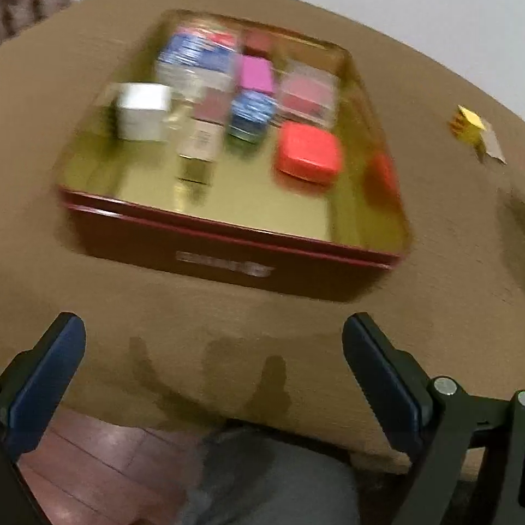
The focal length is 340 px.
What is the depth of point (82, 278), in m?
0.17
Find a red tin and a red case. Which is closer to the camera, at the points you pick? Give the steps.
Red tin: pixel (233, 256), depth ≈ 15.4 cm
Red case: pixel (307, 152), depth ≈ 22.2 cm
Compare the depths: 15.4 < 22.2
Closer: red tin
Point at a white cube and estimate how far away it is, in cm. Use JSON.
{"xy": [141, 119], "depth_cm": 21.1}
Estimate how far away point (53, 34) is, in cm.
33.0
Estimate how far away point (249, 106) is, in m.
0.23
